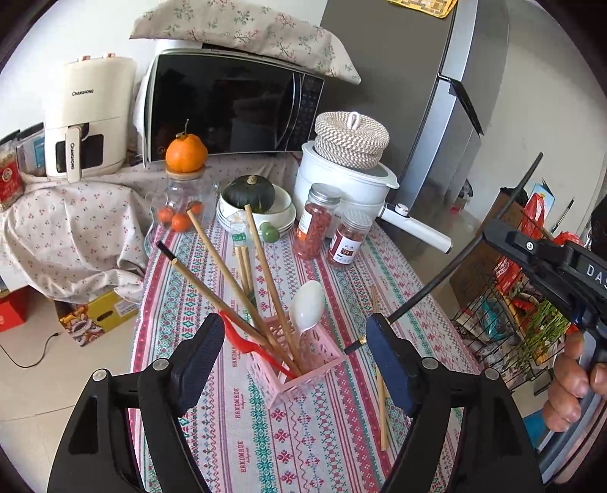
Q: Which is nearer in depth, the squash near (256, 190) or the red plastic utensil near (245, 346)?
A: The red plastic utensil
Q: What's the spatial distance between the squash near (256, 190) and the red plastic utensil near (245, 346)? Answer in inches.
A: 13.6 in
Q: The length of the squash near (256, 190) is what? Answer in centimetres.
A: 10.5 cm
